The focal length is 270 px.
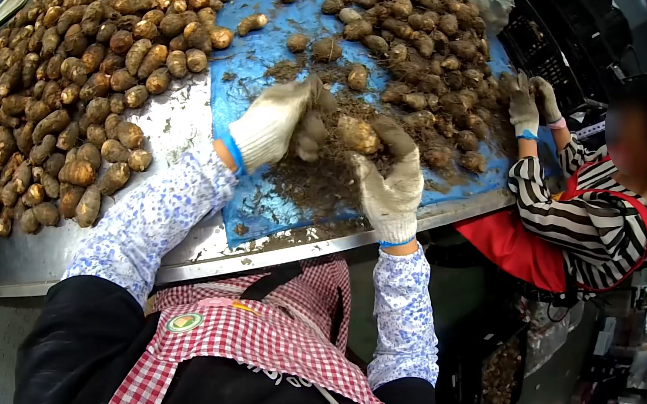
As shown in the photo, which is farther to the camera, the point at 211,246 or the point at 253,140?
the point at 211,246

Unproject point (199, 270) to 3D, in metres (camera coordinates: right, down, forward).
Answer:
(-0.167, 0.092, 0.327)

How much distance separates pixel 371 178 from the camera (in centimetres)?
28.6

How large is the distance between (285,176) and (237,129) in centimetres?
14.2

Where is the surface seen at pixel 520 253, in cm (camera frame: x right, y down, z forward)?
(54.8, 13.3, 58.2)

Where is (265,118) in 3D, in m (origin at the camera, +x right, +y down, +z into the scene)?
(-0.062, -0.090, 0.274)

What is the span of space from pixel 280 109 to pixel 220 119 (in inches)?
6.41

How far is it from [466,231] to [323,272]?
1.321 feet

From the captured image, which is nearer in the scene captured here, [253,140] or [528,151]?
[253,140]

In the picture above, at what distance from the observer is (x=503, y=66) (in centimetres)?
68.6

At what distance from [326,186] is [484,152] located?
414 millimetres

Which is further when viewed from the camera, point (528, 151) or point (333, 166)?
point (528, 151)

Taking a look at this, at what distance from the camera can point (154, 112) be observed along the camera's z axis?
1.212 ft

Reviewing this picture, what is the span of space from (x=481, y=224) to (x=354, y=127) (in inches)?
21.58

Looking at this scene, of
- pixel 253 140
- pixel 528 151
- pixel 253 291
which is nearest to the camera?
pixel 253 140

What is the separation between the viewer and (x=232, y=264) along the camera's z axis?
1.111 feet

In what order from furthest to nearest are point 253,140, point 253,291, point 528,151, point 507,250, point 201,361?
point 507,250, point 528,151, point 253,291, point 253,140, point 201,361

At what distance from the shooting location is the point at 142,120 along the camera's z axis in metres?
0.361

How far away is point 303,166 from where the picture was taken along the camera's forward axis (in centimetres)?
39.9

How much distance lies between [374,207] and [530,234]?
0.576 m

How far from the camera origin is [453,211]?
1.507 feet

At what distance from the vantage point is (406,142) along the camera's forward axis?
258 millimetres

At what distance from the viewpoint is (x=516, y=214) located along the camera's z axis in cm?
59.2
